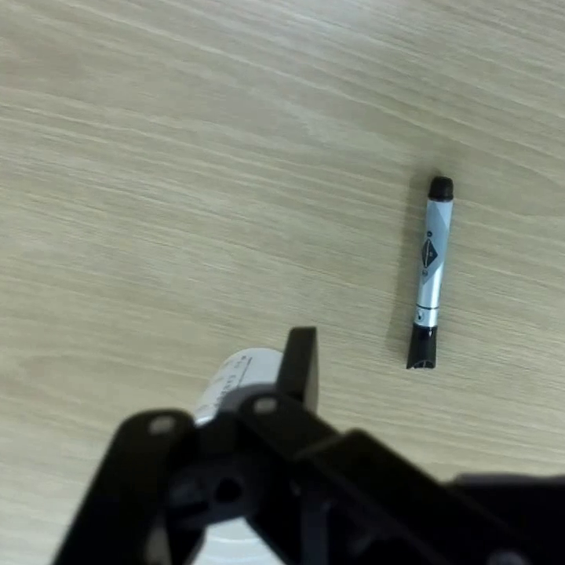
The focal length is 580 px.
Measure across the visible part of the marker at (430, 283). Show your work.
Actual size ≈ 13.1 cm
Opposite edges: (420, 367), (443, 176)
Apparent size = sqrt((443 - 420)^2 + (367 - 176)^2) = 192 px
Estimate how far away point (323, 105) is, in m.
0.343
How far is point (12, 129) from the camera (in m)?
0.346
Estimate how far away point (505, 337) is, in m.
0.404
